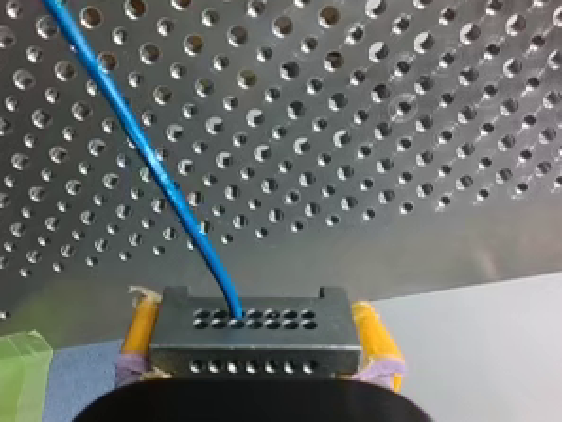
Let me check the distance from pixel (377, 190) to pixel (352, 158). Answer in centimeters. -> 2.5 cm.
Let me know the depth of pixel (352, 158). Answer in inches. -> 11.6 in.
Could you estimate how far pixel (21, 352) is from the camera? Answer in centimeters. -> 36.5 cm.
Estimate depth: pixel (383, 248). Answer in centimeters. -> 33.0 cm.
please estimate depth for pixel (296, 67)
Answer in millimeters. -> 265 mm.
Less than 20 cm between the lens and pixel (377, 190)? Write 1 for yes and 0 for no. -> 0
